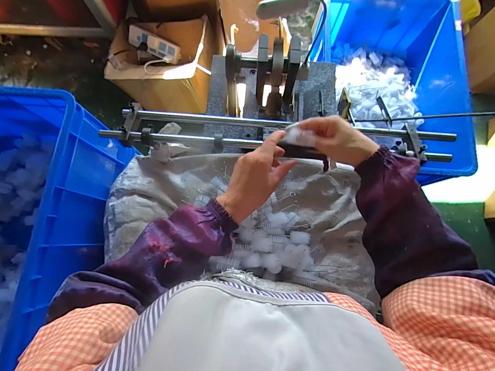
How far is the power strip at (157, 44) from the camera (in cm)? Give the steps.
Opposite edges: (128, 33), (180, 58)
Physical span ≈ 25.7 cm
Apparent span = √((180 - 128)² + (58 - 33)²) = 58 px
Focal length ≈ 250 px
Depth = focal length · physical span / apparent span = 250 · 25.7 / 58 = 110.8 cm
